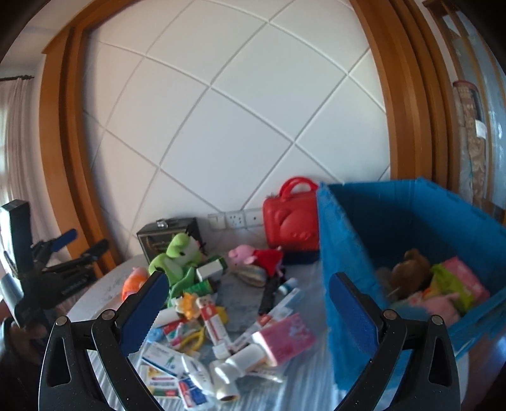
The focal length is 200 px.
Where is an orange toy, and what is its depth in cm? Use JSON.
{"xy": [134, 283], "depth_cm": 58.6}
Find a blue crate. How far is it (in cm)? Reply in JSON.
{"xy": [348, 253], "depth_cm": 24.2}
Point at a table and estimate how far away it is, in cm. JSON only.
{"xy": [95, 294], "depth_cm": 64.1}
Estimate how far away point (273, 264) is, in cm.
63.1
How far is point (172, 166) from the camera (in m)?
0.797
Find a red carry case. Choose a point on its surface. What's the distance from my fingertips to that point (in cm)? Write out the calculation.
Where the fingertips would meet: pixel (250, 269), depth ≈ 12.9 cm
Red carry case: pixel (293, 224), depth ≈ 68.4 cm
Forward = object depth - fingertip depth = 68.4 - 12.9 = 55.5 cm
Right of the fingertips ≈ 15.4 cm
Down from the fingertips ≈ -0.3 cm
Total distance = √(forward² + right² + down²) = √(55.5² + 15.4² + (-0.3)²) = 57.6 cm
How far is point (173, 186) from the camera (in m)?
0.830
